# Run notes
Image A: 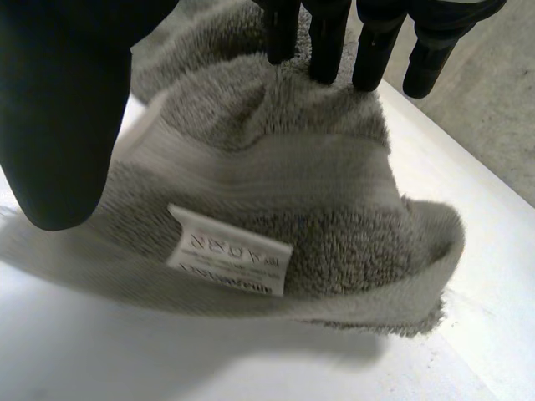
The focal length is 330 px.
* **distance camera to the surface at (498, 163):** 24 inches.
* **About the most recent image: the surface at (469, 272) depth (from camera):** 10 inches.
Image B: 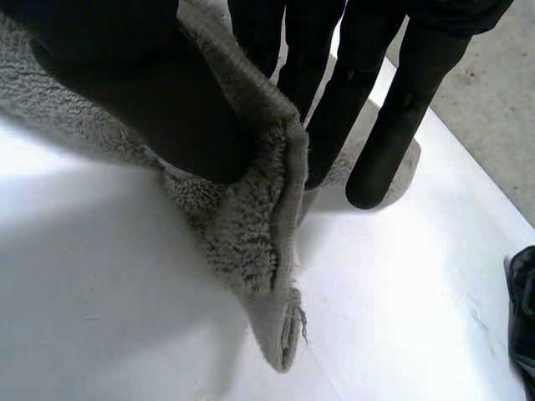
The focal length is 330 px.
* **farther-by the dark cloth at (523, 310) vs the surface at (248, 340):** 5 inches.
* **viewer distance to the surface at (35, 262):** 4 inches.
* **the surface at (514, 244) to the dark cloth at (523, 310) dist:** 7 inches.
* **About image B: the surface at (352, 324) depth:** 7 inches.
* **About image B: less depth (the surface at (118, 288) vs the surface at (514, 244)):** The surface at (118, 288).
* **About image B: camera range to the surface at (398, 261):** 9 inches.
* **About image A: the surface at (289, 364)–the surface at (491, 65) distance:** 27 inches.
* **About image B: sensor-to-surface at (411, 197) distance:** 12 inches.
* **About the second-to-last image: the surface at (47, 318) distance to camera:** 4 inches.
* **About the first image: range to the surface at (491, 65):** 23 inches.
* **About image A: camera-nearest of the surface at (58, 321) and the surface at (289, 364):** The surface at (58, 321).
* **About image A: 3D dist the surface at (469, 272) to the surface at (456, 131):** 19 inches.
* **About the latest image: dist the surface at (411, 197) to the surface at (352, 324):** 7 inches.
